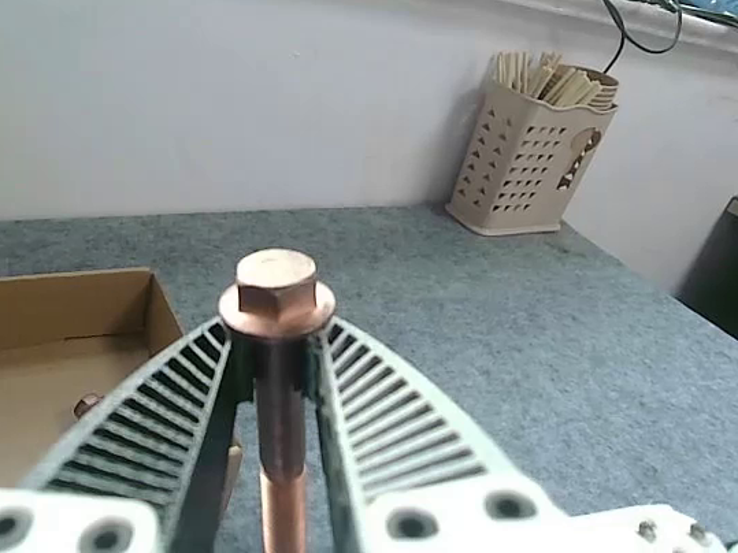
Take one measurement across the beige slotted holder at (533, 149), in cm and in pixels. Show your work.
True span ≈ 13.6 cm
Edges: (469, 143), (580, 180)
Span in the image = √((580 − 469)² + (180 − 143)²) = 117 px
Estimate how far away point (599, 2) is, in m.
0.65
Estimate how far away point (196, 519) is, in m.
0.08
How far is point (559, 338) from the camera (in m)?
0.54
